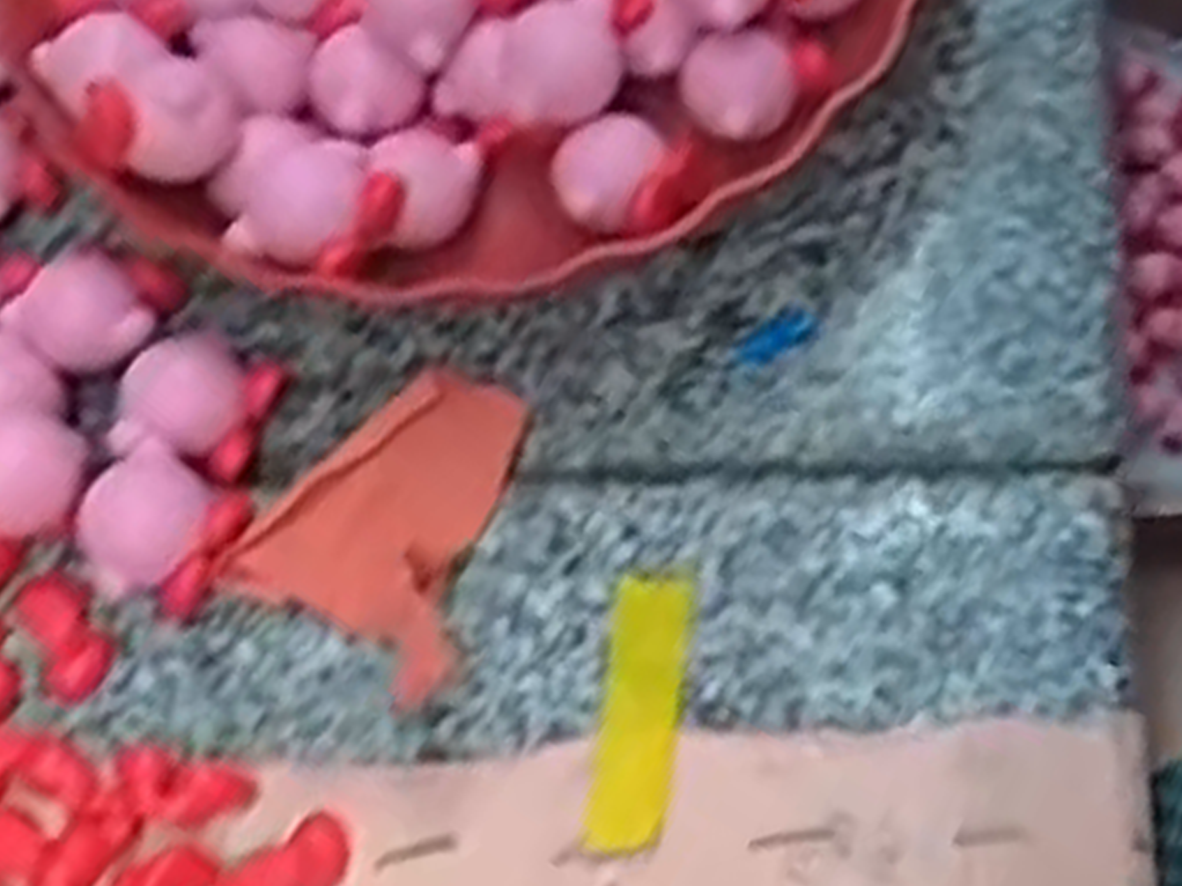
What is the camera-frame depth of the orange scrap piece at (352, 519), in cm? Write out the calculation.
Edge pixels: (501, 387), (343, 631)
True span across the view ≈ 6.6 cm
Span in pixels = sqrt((501 - 343)^2 + (631 - 387)^2) = 291 px
Focal length ≈ 1810 px
Depth = focal length * true span / span in pixels = 1810 * 6.6 / 291 = 41.1 cm
